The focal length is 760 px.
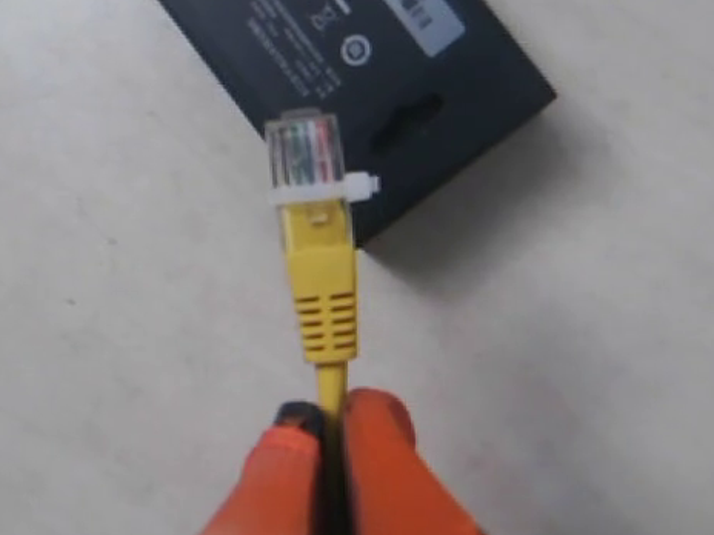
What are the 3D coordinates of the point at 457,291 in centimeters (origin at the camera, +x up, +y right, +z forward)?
(-0.6, 2.4, 18.0)

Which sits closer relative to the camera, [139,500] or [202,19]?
[202,19]

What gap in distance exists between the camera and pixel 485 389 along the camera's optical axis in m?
0.181

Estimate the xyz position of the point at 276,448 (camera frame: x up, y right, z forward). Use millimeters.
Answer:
(-23, -10, 98)

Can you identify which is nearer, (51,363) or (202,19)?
(202,19)

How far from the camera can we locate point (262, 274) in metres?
0.184

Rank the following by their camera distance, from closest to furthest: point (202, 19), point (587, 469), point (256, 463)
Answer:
1. point (256, 463)
2. point (202, 19)
3. point (587, 469)

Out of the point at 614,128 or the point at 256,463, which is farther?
the point at 614,128

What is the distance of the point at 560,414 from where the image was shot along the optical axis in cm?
18.0

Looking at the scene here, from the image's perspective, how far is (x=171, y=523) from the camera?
191 mm

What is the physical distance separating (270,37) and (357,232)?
0.045 meters

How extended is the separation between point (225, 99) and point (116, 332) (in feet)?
0.211

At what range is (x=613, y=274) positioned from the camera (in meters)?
0.177

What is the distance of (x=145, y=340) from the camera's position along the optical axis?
18.8 centimetres

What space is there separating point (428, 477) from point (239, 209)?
108mm

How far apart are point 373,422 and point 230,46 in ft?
0.299

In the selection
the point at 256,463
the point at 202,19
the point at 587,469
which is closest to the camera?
the point at 256,463

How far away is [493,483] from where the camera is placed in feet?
0.598

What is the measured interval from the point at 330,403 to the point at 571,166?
0.310ft

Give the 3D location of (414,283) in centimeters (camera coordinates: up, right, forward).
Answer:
(-0.4, 1.4, 18.1)

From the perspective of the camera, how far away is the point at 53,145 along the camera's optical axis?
0.187 m

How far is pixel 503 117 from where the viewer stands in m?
0.153

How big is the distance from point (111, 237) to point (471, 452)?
0.102 metres
